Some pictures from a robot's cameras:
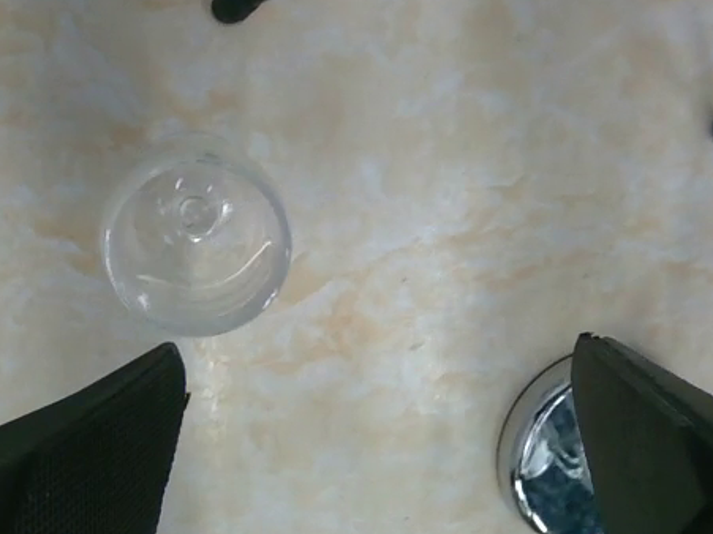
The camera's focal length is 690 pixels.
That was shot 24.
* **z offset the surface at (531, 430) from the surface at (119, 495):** 34 cm.
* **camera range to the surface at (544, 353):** 46 cm.
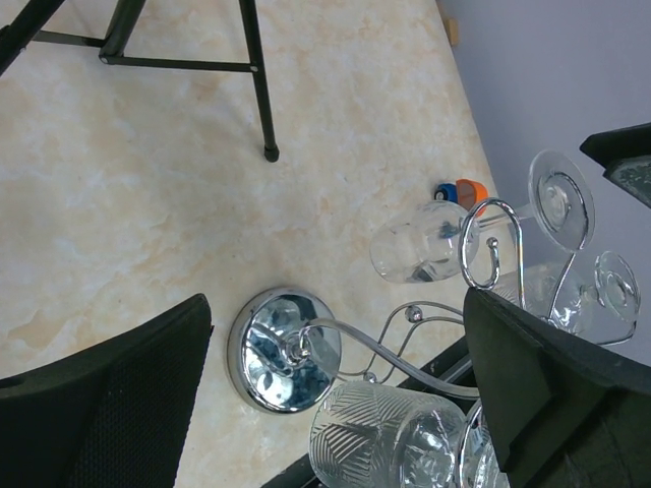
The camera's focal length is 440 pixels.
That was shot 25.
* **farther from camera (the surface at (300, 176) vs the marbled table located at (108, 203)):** The surface at (300, 176).
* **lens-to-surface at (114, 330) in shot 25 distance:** 43 cm.
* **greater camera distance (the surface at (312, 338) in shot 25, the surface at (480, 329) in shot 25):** The surface at (312, 338) in shot 25.
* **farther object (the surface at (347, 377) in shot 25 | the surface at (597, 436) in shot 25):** The surface at (347, 377) in shot 25.
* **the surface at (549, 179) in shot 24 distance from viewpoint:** 44 cm.
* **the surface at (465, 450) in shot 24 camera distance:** 46 cm.
